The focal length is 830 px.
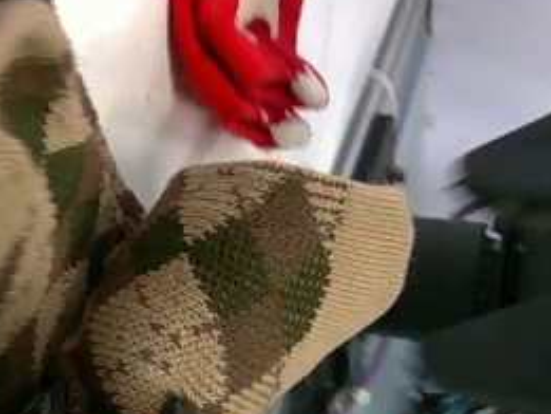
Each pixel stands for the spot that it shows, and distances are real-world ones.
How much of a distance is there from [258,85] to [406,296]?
0.205 m

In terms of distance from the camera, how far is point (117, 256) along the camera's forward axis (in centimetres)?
14.7

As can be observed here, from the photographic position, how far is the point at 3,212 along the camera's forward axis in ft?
0.358

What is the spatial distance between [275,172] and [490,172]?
40 millimetres

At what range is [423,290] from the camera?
398mm

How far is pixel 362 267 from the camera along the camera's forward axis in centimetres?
15.6

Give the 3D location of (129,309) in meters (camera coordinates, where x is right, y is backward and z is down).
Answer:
(-0.025, -0.139, 0.018)

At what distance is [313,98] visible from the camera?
0.260 meters

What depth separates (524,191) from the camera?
0.155 m

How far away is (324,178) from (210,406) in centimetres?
4.5

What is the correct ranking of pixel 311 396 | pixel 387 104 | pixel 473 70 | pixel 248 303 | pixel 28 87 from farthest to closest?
1. pixel 473 70
2. pixel 387 104
3. pixel 311 396
4. pixel 248 303
5. pixel 28 87

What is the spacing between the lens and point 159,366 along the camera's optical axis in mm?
137

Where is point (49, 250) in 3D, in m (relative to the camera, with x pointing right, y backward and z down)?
(-0.035, -0.127, 0.007)

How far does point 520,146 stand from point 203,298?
66 mm

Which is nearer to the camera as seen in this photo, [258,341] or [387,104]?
[258,341]

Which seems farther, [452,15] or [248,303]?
[452,15]

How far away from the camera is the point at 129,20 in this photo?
18.9cm

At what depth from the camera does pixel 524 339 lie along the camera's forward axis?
0.658 feet

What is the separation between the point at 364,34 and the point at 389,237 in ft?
0.999

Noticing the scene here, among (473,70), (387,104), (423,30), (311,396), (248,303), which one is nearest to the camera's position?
(248,303)

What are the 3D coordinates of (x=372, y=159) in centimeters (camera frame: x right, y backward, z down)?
(5.0, -45.8, -2.4)

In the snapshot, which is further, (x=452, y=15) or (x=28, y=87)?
(x=452, y=15)
